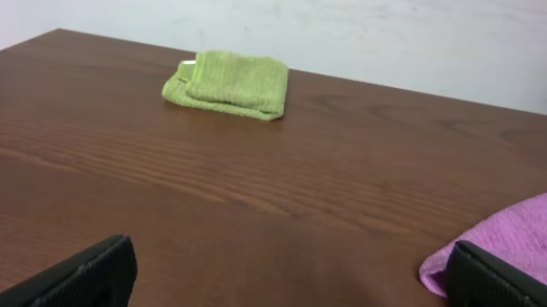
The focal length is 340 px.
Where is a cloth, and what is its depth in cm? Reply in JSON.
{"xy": [231, 83], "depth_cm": 48.1}
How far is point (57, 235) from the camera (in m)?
0.28
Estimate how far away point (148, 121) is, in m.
0.43
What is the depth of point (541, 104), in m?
0.60
